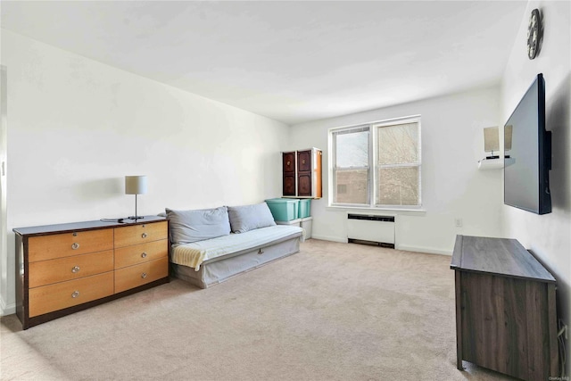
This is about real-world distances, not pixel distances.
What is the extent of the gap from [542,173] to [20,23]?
158 inches

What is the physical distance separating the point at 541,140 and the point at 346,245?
3.78 m

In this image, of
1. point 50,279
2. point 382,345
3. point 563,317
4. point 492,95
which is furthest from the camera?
point 492,95

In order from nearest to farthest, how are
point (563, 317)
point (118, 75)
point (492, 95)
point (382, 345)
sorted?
point (563, 317), point (382, 345), point (118, 75), point (492, 95)

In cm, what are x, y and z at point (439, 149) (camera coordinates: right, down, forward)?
(251, -67, 429)

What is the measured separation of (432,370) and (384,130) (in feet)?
13.5

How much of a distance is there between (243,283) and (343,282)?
3.95ft

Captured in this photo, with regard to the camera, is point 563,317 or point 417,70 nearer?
point 563,317

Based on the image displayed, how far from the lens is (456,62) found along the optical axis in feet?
10.1

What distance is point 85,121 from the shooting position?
9.45 ft

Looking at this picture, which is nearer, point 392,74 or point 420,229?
point 392,74

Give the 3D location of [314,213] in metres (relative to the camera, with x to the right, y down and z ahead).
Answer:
(0.63, 0.50, 5.71)

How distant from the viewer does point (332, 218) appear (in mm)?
5457

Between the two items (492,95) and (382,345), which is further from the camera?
(492,95)

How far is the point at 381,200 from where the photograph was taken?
498cm

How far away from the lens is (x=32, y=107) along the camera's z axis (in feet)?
8.30

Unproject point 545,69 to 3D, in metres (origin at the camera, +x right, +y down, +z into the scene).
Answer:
(1.70, -0.79, 1.72)

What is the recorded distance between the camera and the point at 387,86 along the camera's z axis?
12.2 ft

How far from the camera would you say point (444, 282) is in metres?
3.07

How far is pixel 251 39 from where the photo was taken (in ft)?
8.32

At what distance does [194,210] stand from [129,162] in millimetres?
1012

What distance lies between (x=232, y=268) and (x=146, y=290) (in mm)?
976

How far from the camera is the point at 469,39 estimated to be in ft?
8.47
